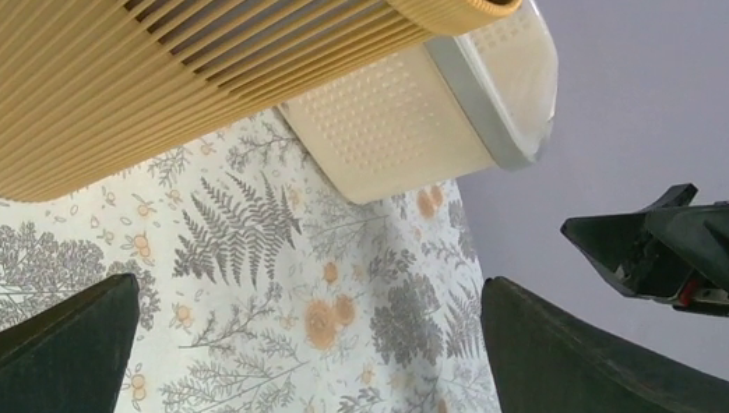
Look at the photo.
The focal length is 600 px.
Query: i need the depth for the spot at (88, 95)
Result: 9.7 in
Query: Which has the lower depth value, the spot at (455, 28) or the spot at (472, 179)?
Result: The spot at (455, 28)
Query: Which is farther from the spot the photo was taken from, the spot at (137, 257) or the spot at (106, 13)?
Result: The spot at (137, 257)
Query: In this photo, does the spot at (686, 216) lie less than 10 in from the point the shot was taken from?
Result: No
